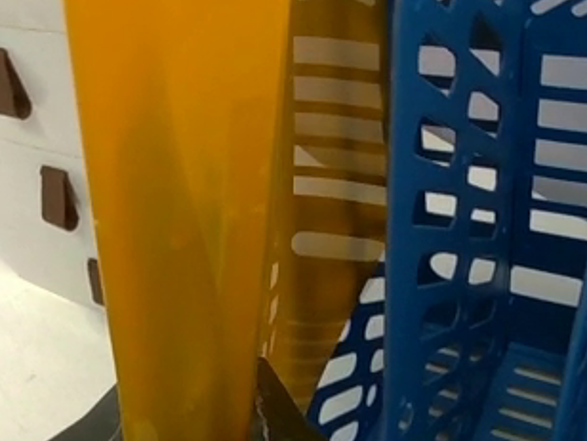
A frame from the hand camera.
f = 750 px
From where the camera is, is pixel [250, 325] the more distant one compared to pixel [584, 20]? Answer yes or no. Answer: No
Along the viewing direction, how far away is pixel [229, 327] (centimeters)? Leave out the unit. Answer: 9.1
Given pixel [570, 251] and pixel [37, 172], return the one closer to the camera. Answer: pixel [570, 251]
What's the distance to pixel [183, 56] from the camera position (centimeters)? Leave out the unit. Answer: 6.5
